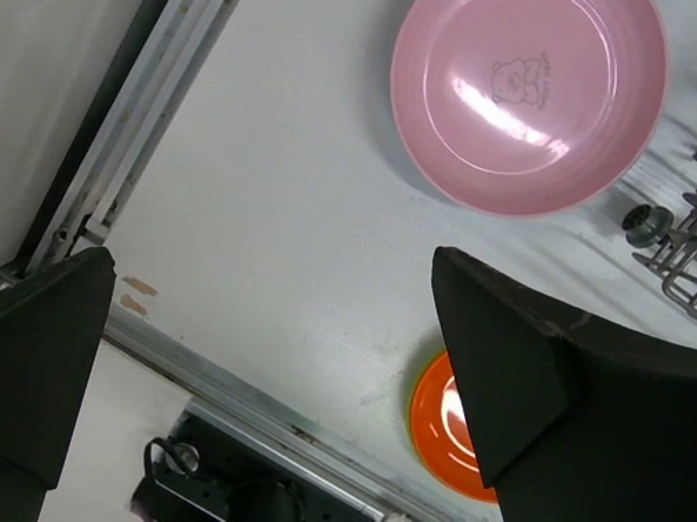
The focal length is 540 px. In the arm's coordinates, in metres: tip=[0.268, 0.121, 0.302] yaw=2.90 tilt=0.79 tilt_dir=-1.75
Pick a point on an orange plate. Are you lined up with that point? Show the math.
Orange plate: at (451, 433)
Spot straight below the gripper: (305, 182)
Gap right in the picture ~ 0.122 m
Gap up in the picture ~ -0.210 m
Picture right, in the arm's axes = (cos(yaw), sin(yaw)) = (cos(2.90), sin(2.90)) = (-0.971, 0.239)
Picture up, in the arm's axes = (-sin(yaw), cos(yaw)) = (-0.239, -0.971)
Move = gap right * picture right + gap up * picture up = 0.122 * (-0.971, 0.239) + (-0.210) * (-0.239, -0.971) = (-0.068, 0.233) m
Goal = tip + move = (0.268, 0.121) + (-0.068, 0.233) = (0.200, 0.354) m
Distance to move = sqrt((-0.068)**2 + 0.233**2) = 0.243 m
Lined up (within 0.02 m)? 0.243 >= 0.02, so no
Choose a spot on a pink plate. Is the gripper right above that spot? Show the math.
Pink plate: at (529, 72)
Spot straight below the gripper: (305, 182)
Gap right in the picture ~ 0.172 m
Gap up in the picture ~ 0.086 m
Picture right, in the arm's axes = (cos(yaw), sin(yaw)) = (cos(2.90), sin(2.90)) = (-0.971, 0.239)
Picture up, in the arm's axes = (-sin(yaw), cos(yaw)) = (-0.239, -0.971)
Move = gap right * picture right + gap up * picture up = 0.172 * (-0.971, 0.239) + 0.086 * (-0.239, -0.971) = (-0.188, -0.042) m
Goal = tip + move = (0.268, 0.121) + (-0.188, -0.042) = (0.080, 0.079) m
Distance to move = sqrt((-0.188)**2 + (-0.042)**2) = 0.193 m
Lined up (within 0.02 m)? 0.193 >= 0.02, so no
